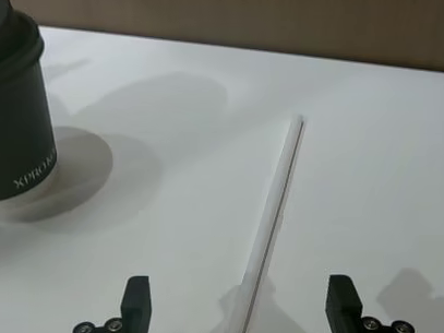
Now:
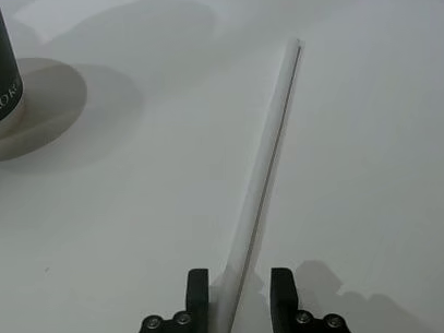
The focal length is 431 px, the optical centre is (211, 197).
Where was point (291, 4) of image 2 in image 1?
[296, 83]
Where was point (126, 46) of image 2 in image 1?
[147, 118]
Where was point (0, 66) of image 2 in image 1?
[42, 139]
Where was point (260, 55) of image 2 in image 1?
[267, 128]
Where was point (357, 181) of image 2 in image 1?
[355, 247]
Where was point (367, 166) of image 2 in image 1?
[364, 233]
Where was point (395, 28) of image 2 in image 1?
[389, 106]
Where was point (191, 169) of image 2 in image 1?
[206, 233]
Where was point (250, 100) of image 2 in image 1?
[259, 170]
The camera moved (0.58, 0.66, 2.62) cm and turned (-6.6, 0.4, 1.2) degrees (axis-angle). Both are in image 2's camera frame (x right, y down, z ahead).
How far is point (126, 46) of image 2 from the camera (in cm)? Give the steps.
In image 1: (147, 118)
Lens distortion: small
With the camera's turn undone = (147, 118) rotated by (6.6, -0.4, -1.2) degrees = (140, 67)
Disparity in y = 67 - 46 = 21 px
Pixels from centre = 67 - 197 = -130 px
Depth = (focal length · move down - pixels from centre · move ahead) / disparity = (431 · 0.66 - (-130) · 2.62) / 21 = (284.46 - (-340.6)) / 21 = 625.06 / 21 = 29.8 cm
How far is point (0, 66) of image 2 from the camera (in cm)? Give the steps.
In image 1: (42, 139)
Lens distortion: small
With the camera's turn undone = (42, 139) rotated by (6.6, -0.4, -1.2) degrees = (33, 91)
Disparity in x = 33 - 0 = 33 px
Pixels from centre = 33 - 211 = -178 px
Depth = (focal length · move right - pixels from centre · move ahead) / disparity = (431 · 0.58 - (-178) · 2.62) / 33 = (249.98 - (-466.36)) / 33 = 716.34 / 33 = 21.7 cm
